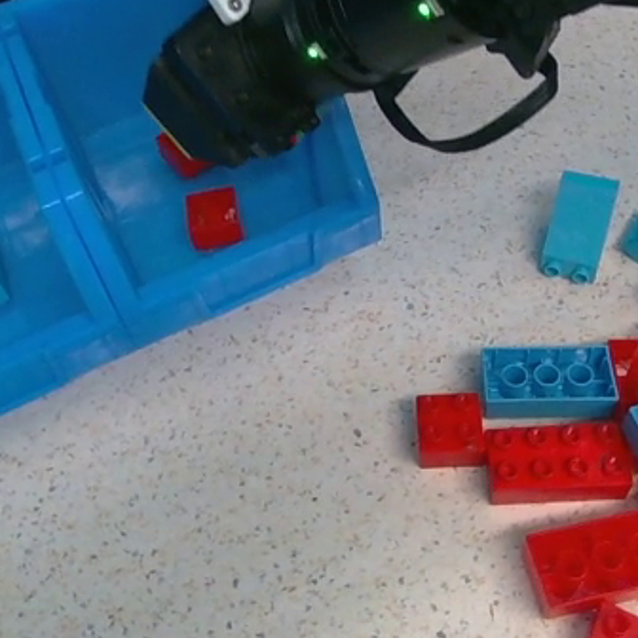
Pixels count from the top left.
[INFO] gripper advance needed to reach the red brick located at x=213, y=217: 0.358m
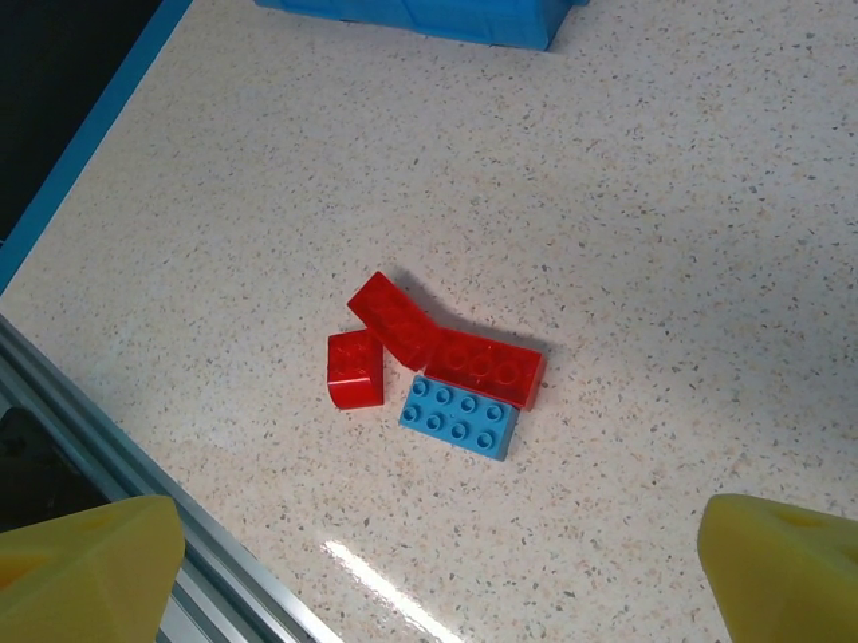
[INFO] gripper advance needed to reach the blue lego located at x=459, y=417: 0.178m
